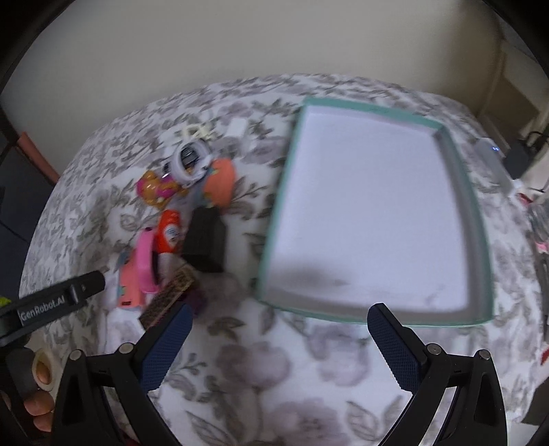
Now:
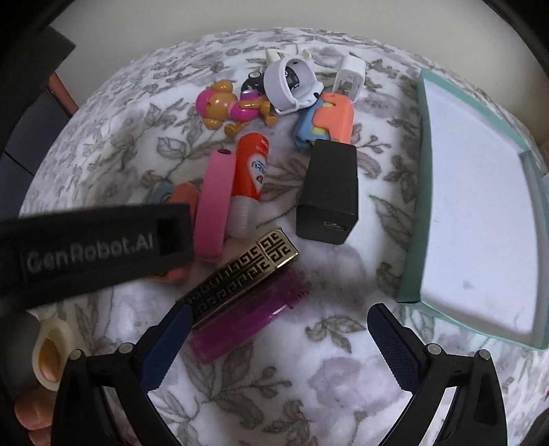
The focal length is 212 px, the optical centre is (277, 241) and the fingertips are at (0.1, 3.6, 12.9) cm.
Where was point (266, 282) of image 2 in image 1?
[181, 300]
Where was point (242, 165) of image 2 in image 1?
[161, 234]
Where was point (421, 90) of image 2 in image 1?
[298, 124]
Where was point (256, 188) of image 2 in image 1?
[170, 246]
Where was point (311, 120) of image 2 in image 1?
[203, 188]
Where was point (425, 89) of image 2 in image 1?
[307, 118]
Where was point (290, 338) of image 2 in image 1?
[201, 334]
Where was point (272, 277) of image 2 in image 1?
[183, 297]
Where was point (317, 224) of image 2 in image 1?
[198, 263]
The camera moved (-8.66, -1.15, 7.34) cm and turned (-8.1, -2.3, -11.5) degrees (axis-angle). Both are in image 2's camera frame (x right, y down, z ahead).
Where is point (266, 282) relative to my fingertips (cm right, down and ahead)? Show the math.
Same point in image 1: (181, 300)
Lens distortion: too large to triangulate
Estimated depth ~ 11.9 cm
Right of the camera = (x - centre x) * depth / focal length = (266 - 277) * 11.9 / 212 = -0.6 cm
Down from the camera = (y - centre y) * depth / focal length = (282 - 241) * 11.9 / 212 = 2.3 cm
From the fingertips = (right, down, depth) - fingertips = (-0.6, 2.3, 11.9) - (0.1, 3.6, 12.9) = (-0.7, -1.3, -1.0) cm
Between the fingers? maybe
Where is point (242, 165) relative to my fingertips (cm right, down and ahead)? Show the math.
Same point in image 1: (161, 234)
Lens distortion: too large to triangulate
Estimated depth ~ 12.9 cm
Right of the camera ~ -2.3 cm
Down from the camera ~ -4.9 cm
From the fingertips = (right, down, depth) - fingertips = (-2.3, -4.9, 12.9) - (0.1, 3.6, 12.9) = (-2.4, -8.5, 0.0) cm
Between the fingers? no
